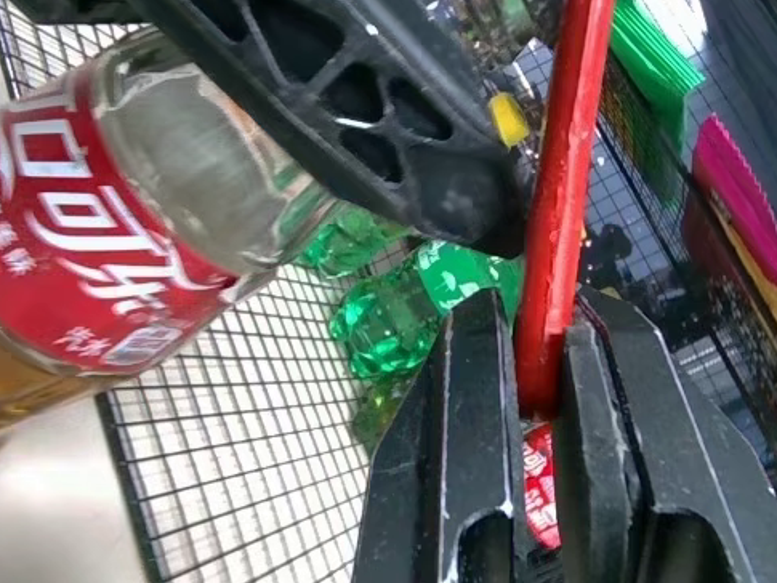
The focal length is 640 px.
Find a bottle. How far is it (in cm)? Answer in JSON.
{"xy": [128, 205], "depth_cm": 10.0}
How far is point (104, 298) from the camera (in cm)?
10.2
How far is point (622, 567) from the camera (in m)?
0.061
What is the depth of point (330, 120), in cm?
7.9
